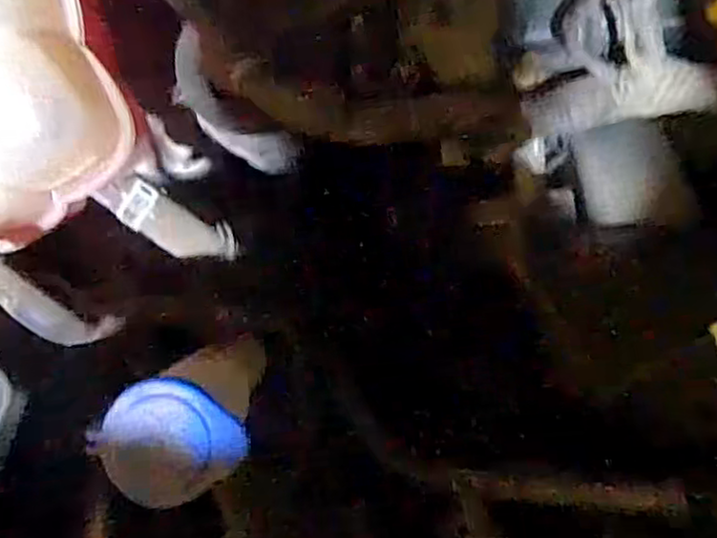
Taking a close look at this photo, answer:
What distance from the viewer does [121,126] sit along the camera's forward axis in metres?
0.339

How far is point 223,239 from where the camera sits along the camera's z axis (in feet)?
1.361

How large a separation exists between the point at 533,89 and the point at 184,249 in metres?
0.227

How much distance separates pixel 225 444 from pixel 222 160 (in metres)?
0.308

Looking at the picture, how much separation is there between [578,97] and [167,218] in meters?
0.248

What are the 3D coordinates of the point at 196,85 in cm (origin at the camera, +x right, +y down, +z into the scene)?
(-11.1, -12.7, 45.7)

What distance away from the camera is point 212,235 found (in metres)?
0.414

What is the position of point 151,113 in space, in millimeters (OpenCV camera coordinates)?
(-168, -128, 543)

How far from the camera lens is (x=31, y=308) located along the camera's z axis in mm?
321

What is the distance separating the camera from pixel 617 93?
0.379 metres

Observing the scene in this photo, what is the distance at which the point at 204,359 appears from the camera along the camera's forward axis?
15.69 inches

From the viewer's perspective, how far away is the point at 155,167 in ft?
1.843

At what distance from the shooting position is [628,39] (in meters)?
0.367

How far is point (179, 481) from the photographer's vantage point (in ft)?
0.994

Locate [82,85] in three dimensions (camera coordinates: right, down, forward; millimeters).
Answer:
(-135, -91, 325)
